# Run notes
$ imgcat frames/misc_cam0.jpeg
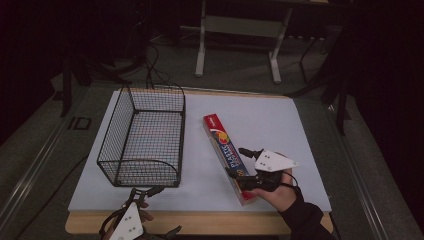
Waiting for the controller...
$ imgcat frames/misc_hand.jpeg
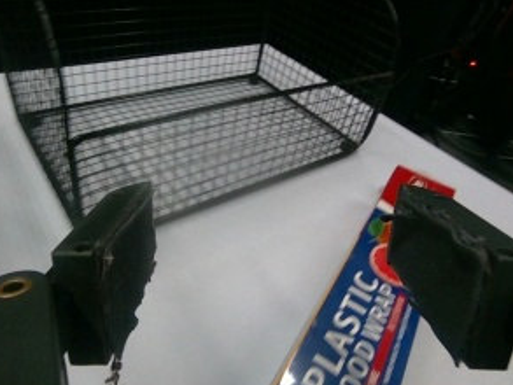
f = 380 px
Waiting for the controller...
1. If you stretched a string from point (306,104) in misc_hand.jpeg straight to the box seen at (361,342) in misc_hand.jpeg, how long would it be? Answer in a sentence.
The segment joining point (306,104) in misc_hand.jpeg and the box seen at (361,342) in misc_hand.jpeg has a length of 0.366 m.
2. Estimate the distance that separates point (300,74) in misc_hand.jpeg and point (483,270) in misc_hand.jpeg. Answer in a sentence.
Point (300,74) in misc_hand.jpeg and point (483,270) in misc_hand.jpeg are 0.553 m apart.
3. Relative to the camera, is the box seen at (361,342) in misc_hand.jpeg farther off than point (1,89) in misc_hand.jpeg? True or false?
false
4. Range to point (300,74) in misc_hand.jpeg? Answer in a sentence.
Measured from the camera, point (300,74) in misc_hand.jpeg is 0.588 m away.
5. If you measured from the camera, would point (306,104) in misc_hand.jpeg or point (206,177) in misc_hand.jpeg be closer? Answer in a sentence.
From the camera's viewpoint, the closer of point (306,104) in misc_hand.jpeg and point (206,177) in misc_hand.jpeg is point (206,177) in misc_hand.jpeg.
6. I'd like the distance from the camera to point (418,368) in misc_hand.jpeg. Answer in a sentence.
The camera is separated from point (418,368) in misc_hand.jpeg by 0.260 m.
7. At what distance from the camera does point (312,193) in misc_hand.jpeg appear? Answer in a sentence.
Along the camera's viewing axis, point (312,193) in misc_hand.jpeg is 0.380 m out.
